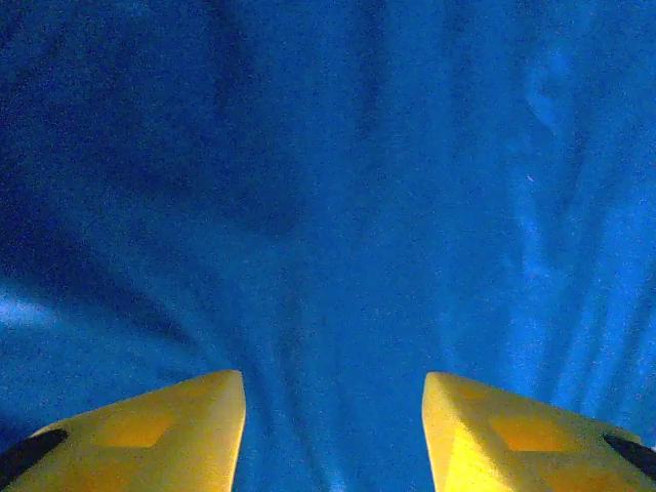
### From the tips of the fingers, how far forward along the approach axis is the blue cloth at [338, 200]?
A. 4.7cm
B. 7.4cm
B.

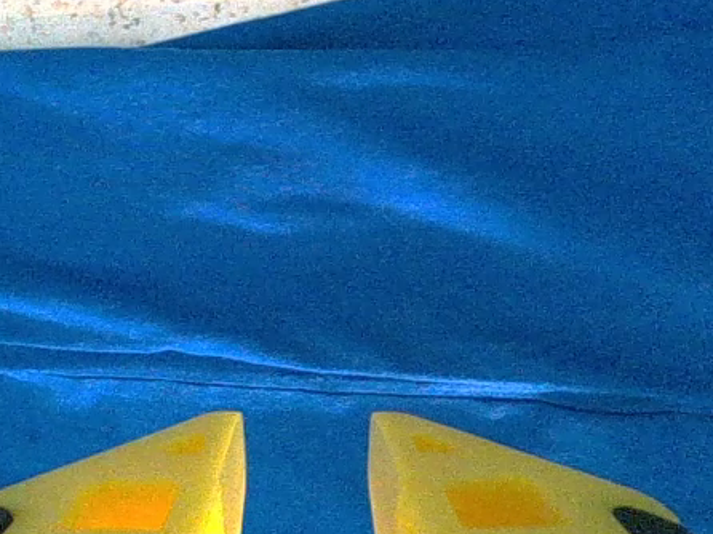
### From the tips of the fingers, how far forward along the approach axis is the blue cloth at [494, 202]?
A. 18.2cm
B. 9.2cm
B.

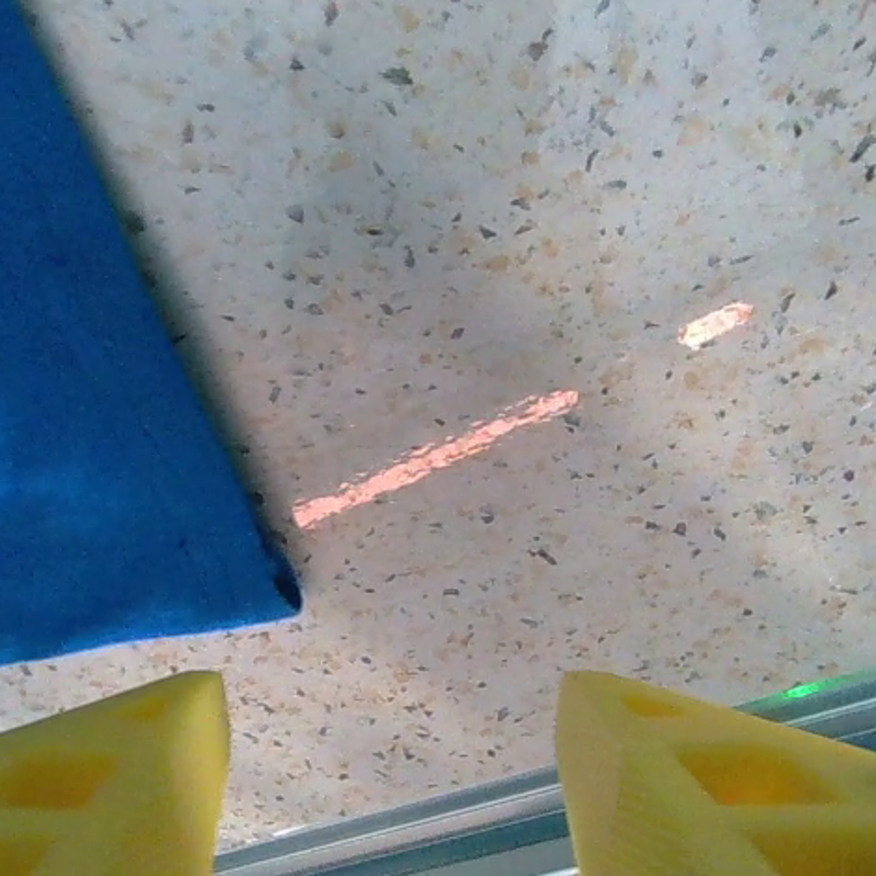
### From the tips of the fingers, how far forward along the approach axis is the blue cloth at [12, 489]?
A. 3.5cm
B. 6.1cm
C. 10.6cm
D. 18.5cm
B.

